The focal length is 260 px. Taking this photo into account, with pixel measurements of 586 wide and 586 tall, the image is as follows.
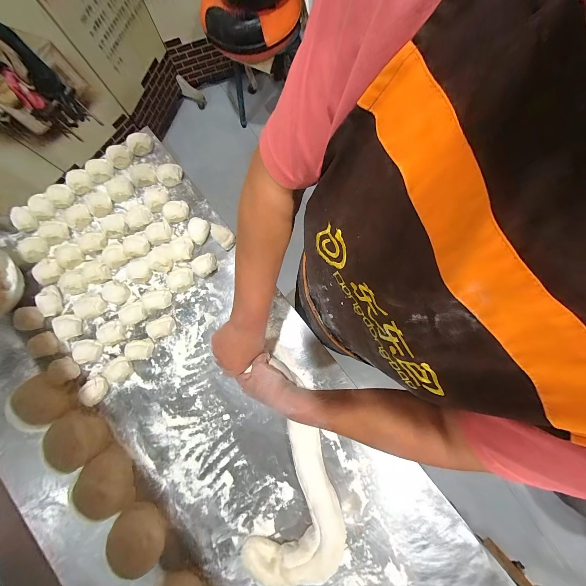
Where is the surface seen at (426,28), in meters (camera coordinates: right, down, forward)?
(0.064, -0.127, 0.122)

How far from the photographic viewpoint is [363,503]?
0.49m

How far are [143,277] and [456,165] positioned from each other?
1.914ft

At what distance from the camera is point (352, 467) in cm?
50.0

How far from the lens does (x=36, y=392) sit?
483 mm

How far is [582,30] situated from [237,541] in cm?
71.6

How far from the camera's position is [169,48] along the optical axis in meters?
1.17

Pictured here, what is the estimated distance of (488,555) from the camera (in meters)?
0.48

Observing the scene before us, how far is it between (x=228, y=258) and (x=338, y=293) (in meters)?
0.35

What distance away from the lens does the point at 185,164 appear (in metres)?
1.47

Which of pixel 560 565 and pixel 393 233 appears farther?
pixel 560 565

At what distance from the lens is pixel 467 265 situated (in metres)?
0.14

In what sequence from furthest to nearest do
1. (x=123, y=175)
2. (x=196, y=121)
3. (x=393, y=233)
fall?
(x=196, y=121)
(x=123, y=175)
(x=393, y=233)

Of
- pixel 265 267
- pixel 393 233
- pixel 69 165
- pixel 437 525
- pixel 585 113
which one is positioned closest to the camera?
pixel 585 113

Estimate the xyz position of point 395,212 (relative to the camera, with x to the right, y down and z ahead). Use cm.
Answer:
(7.1, -5.6, 17.7)

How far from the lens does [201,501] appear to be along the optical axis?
49.1 cm

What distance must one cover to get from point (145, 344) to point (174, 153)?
1.33 metres

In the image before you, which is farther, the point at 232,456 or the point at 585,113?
the point at 232,456

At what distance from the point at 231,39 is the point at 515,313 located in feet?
4.00

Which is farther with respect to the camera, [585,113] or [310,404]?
[310,404]

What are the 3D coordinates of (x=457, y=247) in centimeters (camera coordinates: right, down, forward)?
(9.3, -2.6, 14.4)

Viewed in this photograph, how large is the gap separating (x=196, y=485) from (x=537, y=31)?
0.68 m

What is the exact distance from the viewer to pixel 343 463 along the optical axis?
0.50 m
